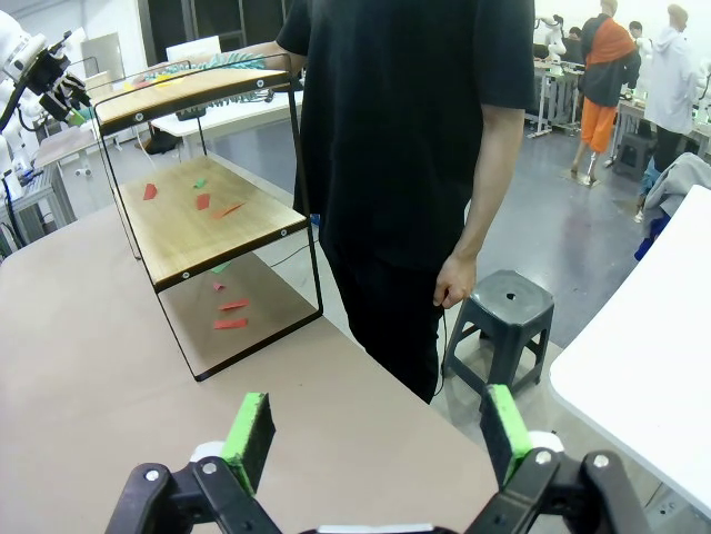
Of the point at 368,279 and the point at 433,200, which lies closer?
the point at 433,200

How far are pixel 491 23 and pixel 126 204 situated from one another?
0.618m

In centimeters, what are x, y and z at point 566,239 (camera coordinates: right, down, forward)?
(129.2, -22.8, 222.6)

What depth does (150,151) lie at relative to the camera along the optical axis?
432.2 cm

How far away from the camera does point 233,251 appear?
451mm

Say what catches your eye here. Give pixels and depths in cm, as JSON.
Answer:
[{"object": "shelf", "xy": [211, 217], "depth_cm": 51.8}, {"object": "stool", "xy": [506, 316], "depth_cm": 117.9}]

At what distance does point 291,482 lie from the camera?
0.377 metres

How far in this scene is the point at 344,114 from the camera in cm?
55.5

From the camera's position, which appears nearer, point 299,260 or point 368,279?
point 368,279

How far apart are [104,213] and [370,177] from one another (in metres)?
0.825

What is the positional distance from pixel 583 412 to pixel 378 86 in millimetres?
501

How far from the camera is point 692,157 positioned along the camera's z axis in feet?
4.523

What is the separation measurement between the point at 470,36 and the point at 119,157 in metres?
5.118

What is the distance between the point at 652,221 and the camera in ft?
5.581

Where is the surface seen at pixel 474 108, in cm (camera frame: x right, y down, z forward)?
(16.5, -23.3, 50.5)

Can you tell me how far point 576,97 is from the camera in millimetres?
3699

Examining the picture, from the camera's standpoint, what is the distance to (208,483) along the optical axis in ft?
0.279

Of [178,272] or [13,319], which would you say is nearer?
[178,272]
